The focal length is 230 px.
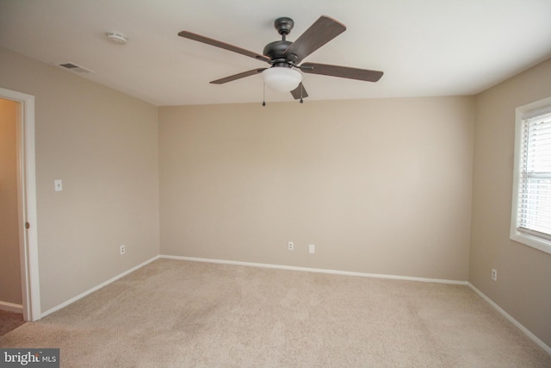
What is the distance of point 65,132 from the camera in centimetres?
243

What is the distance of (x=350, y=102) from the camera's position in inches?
126

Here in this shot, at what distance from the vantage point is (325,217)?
3348 millimetres

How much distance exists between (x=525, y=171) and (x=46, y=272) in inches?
185

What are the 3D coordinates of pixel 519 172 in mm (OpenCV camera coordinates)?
(2343, -107, 2254)

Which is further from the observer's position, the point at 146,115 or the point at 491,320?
the point at 146,115

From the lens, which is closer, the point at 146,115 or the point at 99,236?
the point at 99,236

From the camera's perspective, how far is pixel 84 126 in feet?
8.61

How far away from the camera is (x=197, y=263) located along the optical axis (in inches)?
144

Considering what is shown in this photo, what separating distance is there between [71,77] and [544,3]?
3.83m

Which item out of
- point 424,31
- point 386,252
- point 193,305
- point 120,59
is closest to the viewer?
point 424,31

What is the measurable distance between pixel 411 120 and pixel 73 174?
13.4 feet

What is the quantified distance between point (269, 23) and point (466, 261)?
3.57 meters

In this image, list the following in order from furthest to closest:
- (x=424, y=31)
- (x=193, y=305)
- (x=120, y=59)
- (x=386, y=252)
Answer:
(x=386, y=252)
(x=193, y=305)
(x=120, y=59)
(x=424, y=31)

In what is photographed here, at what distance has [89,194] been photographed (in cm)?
271

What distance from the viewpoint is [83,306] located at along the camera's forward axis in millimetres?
2457

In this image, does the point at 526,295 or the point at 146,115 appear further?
the point at 146,115

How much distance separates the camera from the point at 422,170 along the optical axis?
309 centimetres

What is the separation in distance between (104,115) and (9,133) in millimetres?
836

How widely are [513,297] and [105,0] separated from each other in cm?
405

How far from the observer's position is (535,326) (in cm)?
202

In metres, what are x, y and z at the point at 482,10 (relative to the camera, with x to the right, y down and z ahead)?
(1.24, -1.04, 1.41)

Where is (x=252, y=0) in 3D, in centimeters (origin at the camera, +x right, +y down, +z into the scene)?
(-13, -104, 133)
